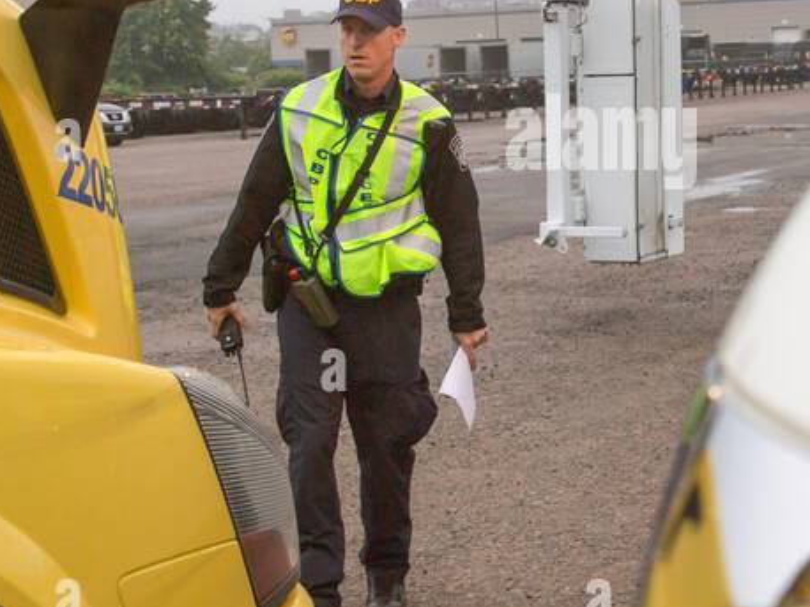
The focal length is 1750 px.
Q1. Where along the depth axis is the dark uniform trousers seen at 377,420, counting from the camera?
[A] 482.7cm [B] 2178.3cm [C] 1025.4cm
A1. A

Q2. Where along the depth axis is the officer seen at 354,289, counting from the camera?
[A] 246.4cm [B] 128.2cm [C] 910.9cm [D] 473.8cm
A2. D

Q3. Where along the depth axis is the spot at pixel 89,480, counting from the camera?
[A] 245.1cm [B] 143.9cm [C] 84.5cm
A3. A

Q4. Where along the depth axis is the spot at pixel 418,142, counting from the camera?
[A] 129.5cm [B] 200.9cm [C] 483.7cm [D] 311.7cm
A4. C

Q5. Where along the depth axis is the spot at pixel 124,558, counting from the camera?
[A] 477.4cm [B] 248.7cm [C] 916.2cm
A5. B

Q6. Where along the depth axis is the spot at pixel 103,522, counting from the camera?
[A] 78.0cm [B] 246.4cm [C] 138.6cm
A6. B

